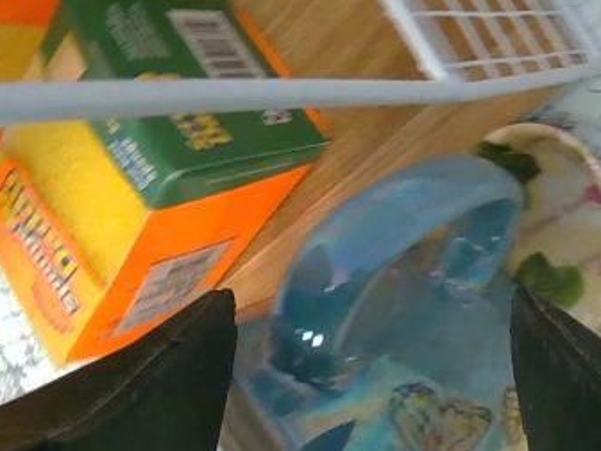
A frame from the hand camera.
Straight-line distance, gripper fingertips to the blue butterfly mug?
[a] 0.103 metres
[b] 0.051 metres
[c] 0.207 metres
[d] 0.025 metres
d
